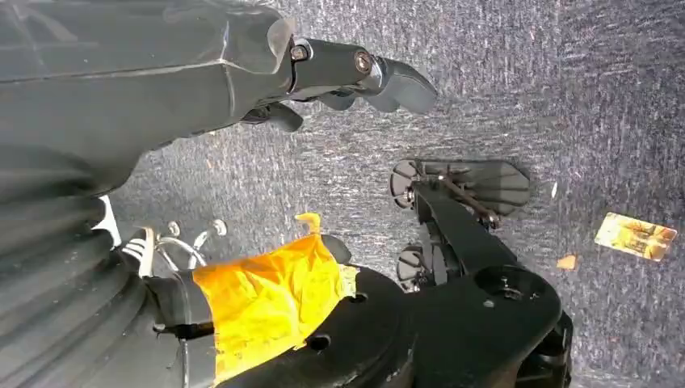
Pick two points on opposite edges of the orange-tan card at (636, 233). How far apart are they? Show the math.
Real size ≈ 5.7 cm
Edge pixels: (631, 253), (640, 220)
Apparent size = √((640 − 631)² + (253 − 220)²) = 34 px
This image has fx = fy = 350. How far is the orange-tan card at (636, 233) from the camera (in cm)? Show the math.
Distance from the camera = focal length × real size / apparent size = 350 × 5.7 / 34 = 58.7 cm
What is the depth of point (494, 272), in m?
0.280
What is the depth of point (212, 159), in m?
0.961
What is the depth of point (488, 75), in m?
0.593
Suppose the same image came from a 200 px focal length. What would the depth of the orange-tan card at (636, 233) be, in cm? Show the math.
Distance from the camera = focal length × real size / apparent size = 200 × 5.7 / 34 = 33.5 cm
